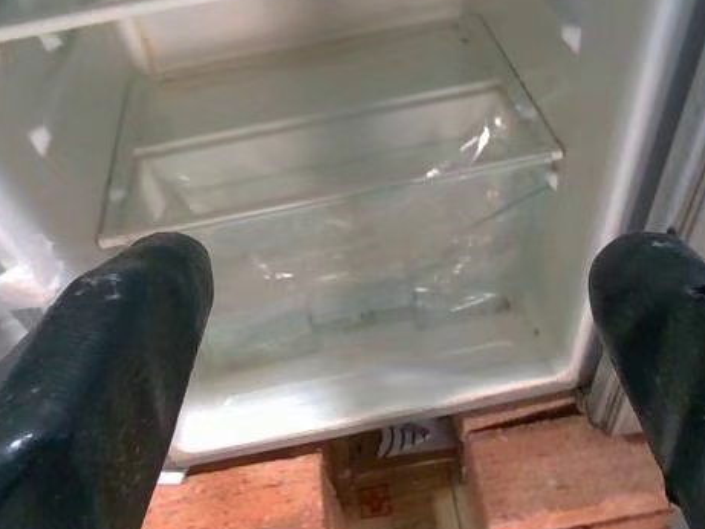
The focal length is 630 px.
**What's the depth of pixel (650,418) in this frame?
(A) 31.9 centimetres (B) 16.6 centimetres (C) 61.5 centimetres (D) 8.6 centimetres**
(D) 8.6 centimetres

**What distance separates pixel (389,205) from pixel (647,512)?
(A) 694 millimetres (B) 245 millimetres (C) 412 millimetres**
(C) 412 millimetres

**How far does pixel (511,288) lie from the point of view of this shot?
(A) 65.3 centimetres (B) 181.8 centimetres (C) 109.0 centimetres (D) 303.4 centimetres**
(A) 65.3 centimetres

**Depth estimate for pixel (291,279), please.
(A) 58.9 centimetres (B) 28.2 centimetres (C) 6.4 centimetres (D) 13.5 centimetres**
(A) 58.9 centimetres

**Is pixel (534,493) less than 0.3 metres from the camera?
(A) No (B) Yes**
(A) No

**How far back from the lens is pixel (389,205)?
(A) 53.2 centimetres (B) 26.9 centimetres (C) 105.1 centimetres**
(A) 53.2 centimetres

